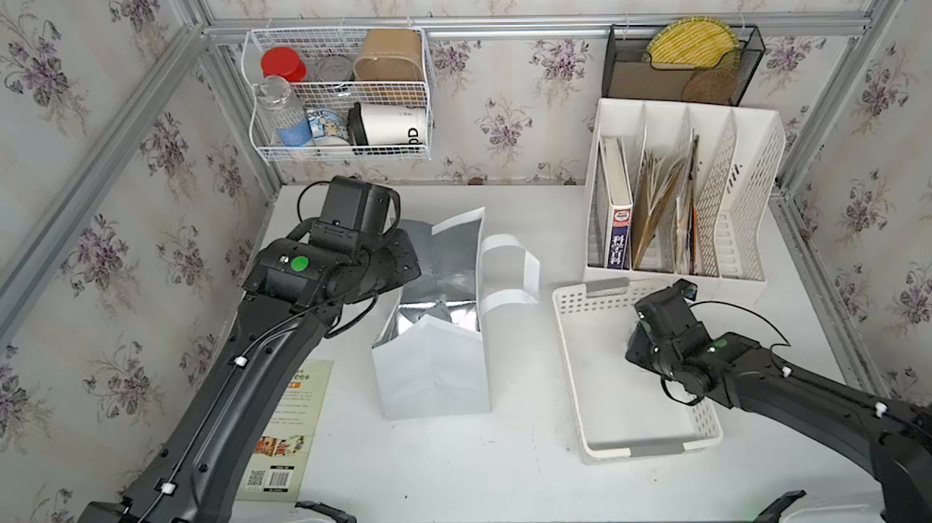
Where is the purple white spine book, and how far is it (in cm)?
(615, 169), 90.8 cm
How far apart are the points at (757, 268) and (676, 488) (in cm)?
41.8
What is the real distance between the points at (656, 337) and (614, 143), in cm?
38.1
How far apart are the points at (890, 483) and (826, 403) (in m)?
0.085
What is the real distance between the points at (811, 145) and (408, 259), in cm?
95.8
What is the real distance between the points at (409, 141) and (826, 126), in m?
0.857
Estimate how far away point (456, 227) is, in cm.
83.1
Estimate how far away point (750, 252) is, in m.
1.031
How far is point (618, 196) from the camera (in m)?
0.864
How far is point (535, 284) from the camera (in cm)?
80.6
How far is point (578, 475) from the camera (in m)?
0.837
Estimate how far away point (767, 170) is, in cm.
99.9
